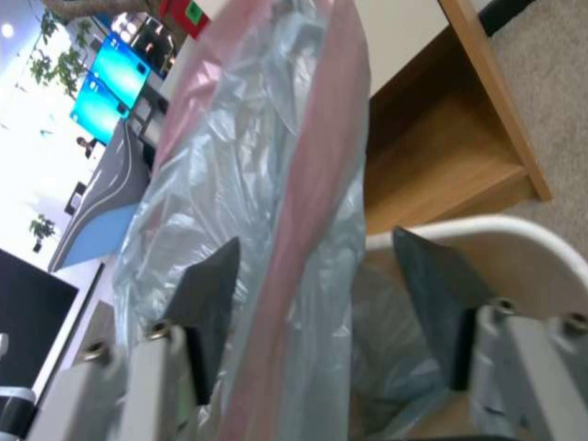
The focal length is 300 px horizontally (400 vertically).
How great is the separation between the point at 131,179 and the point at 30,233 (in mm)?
1584

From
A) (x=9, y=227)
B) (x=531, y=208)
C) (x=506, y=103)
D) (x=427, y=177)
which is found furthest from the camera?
(x=9, y=227)

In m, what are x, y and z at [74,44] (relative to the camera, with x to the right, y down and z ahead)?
(-3.523, -2.123, 4.851)

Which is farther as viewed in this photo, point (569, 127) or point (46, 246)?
point (46, 246)

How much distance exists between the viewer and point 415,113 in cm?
63.5

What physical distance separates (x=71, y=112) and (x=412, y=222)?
5.926 meters

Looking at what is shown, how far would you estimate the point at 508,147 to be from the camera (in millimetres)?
448

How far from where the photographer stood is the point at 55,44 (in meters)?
4.674

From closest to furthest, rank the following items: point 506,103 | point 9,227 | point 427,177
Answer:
point 506,103, point 427,177, point 9,227

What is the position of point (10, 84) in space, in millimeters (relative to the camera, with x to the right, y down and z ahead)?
(-4122, -1485, 4403)

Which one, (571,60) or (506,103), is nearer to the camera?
(506,103)

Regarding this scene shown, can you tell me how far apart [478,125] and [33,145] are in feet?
19.512

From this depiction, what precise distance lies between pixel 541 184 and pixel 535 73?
21.8 centimetres

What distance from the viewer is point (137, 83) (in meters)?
5.446

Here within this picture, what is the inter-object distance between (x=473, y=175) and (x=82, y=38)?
619.7 centimetres

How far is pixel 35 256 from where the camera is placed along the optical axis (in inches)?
180.78

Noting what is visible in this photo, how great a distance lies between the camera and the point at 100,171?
4.750m

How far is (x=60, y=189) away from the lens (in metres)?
4.809

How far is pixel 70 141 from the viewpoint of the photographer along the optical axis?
4878 millimetres

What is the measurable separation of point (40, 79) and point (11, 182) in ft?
4.044

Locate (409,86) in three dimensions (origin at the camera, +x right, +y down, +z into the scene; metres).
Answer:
(0.266, -0.231, 0.688)

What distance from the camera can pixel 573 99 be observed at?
0.476 m

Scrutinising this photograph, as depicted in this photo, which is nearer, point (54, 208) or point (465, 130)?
point (465, 130)
